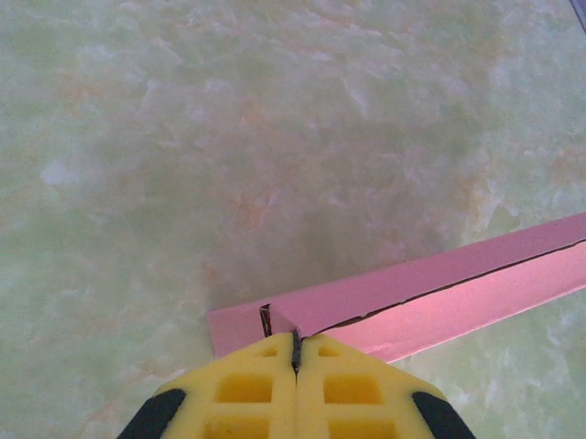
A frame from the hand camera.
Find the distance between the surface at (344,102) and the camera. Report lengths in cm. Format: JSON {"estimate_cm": 30.4}
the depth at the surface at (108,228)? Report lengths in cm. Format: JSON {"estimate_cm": 21.6}
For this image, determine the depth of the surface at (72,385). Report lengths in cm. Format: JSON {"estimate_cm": 19.1}
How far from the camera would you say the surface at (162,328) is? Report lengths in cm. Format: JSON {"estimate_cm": 21.3}
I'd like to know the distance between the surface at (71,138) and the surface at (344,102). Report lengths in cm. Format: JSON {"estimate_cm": 20.5}
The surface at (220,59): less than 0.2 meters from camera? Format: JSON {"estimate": false}
